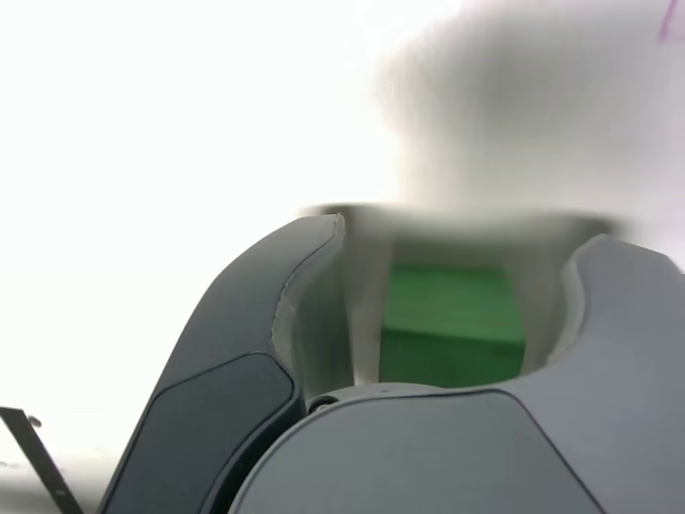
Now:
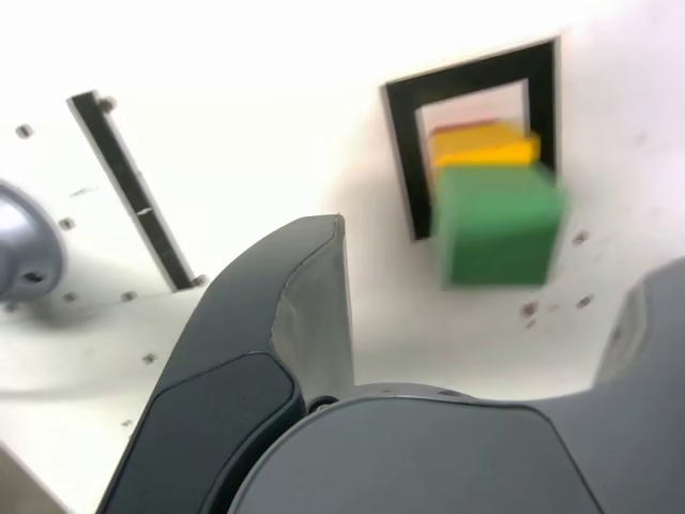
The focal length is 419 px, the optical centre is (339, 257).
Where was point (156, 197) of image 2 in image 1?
[76, 489]
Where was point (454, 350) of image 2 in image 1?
out of view
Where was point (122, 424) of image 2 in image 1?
out of view
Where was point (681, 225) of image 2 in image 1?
out of view
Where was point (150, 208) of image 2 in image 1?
[68, 492]
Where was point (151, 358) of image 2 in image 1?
out of view
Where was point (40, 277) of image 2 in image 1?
out of view
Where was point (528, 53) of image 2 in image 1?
out of view
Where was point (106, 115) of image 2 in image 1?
[33, 427]
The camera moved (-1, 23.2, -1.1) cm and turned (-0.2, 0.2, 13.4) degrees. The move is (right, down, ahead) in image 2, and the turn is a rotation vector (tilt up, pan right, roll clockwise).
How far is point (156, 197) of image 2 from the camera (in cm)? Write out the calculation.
Same point in image 1: (76, 489)
Lens distortion: small
Corrected for the turn = (76, 489) rotated by (0.2, -0.2, -13.4) degrees = (135, 542)
Disparity in y = 542 - 197 = 345 px
Pixels from centre = 542 - 257 = 285 px
Depth = (focal length × move down - pixels from centre × move ahead) / disparity = (419 × 23.2 - 285 × (-1.1)) / 345 = (9720.8 - (-313.5)) / 345 = 10034.3 / 345 = 29.1 cm
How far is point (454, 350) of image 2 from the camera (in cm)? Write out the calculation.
Same point in image 1: out of view, so can't triangulate
Depth by eye ≈ 34.0 cm
